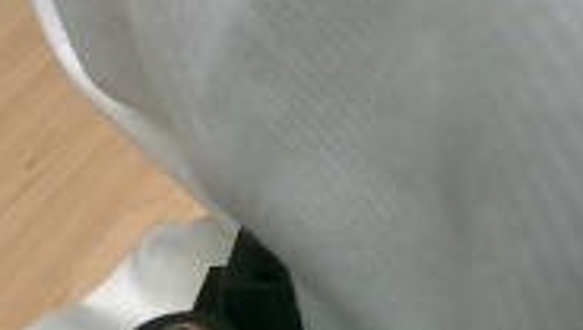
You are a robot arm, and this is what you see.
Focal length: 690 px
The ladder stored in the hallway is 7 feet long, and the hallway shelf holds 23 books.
- Which one is more distant from the lens: the cloth at (575, 198) or pixel (36, 80)? Answer in a sentence.
- My answer is pixel (36, 80).
- the depth at pixel (1, 191)? A rough figure will do. Answer in a sentence.
- I'd estimate 326 millimetres.
- Measure the straight-line distance from the cloth at (575, 198) to pixel (179, 207). A rough figure will do. Tell me briefly.
- Just about 266 millimetres.
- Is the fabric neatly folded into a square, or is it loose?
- It is loose, with a curving edge.
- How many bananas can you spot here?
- None at all
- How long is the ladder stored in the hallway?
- The ladder is 7 feet long.
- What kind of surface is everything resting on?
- A light wood-grain surface
- From this vantage point, how far off is pixel (175, 220)? A rough figure will do. Answer in a sentence.
- I'd estimate 299 millimetres.
